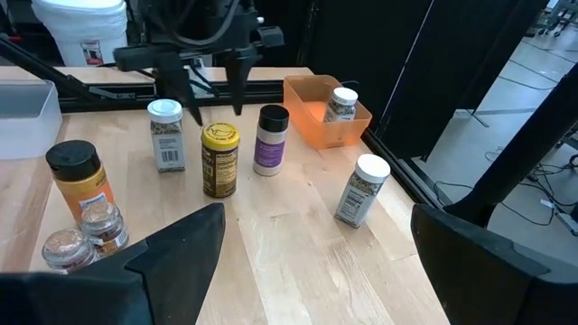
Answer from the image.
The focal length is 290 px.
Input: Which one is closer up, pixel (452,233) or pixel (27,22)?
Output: Pixel (452,233) is in front.
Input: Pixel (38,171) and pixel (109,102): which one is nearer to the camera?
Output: That's pixel (38,171).
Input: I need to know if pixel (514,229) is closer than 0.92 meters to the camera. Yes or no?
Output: No
